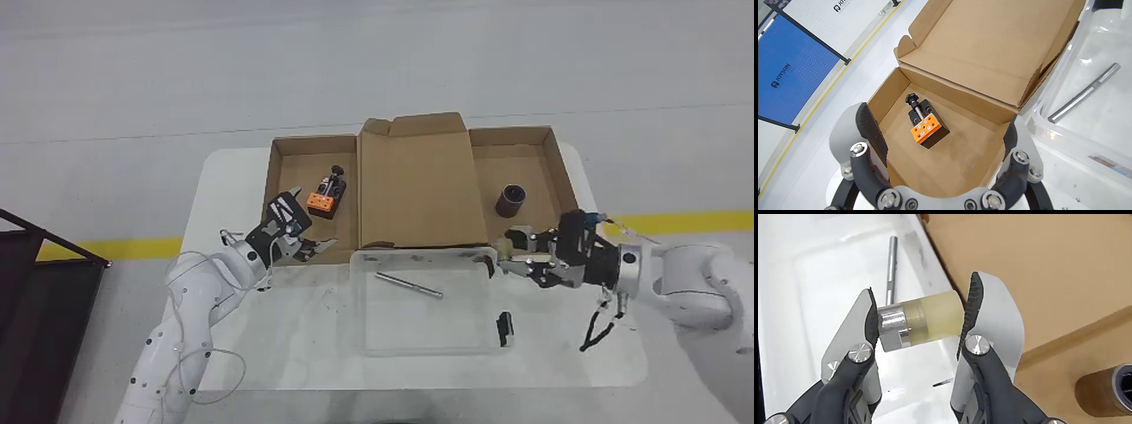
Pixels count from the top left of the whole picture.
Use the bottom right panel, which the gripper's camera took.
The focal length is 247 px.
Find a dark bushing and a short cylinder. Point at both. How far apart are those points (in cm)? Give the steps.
Dark bushing: at (1118, 388), depth ≈ 23.8 cm
Short cylinder: at (920, 326), depth ≈ 12.0 cm
Offset across the image ≈ 21.9 cm
Depth offset = 23.8 - 12.0 = 11.8 cm
Straight-line distance = √(offset across the image² + depth offset²) = √(21.9² + 11.8²) = 24.9 cm
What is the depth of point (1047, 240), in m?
0.344
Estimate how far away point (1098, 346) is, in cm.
32.4
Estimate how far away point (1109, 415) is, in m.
0.263
